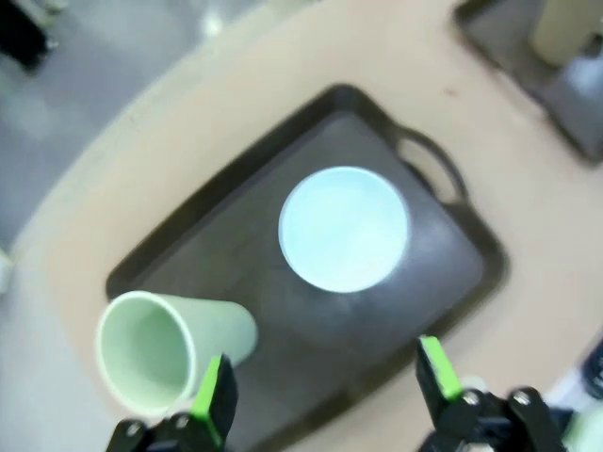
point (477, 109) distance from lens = 0.352 m
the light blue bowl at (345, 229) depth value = 0.307 m
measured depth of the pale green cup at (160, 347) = 0.282 m
